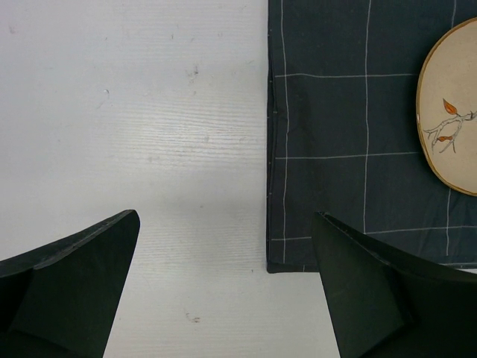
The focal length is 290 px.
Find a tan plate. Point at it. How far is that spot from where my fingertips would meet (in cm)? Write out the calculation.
Where the fingertips would meet: pixel (224, 217), depth ≈ 14.9 cm
Tan plate: pixel (446, 101), depth ≈ 31.9 cm
Ahead = object depth − fingertip depth = 31.9 − 14.9 = 17.0 cm
Right of the fingertips ≈ 23.9 cm
Down from the fingertips ≈ -10.9 cm
Straight-line distance = √(ahead² + right² + down²) = √(17.0² + 23.9² + (-10.9)²) = 31.3 cm
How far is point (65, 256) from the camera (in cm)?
8.7
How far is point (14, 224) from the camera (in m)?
0.310
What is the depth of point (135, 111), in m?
0.309
